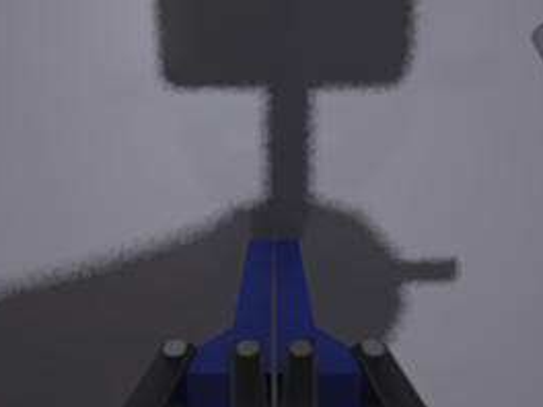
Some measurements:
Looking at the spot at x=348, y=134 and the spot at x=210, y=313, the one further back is the spot at x=210, y=313.
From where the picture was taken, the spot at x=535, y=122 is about 14.5 cm away.
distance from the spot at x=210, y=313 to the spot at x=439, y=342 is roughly 8.4 cm
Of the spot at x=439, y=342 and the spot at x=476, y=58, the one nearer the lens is the spot at x=476, y=58.
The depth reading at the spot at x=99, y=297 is 16.3 cm.
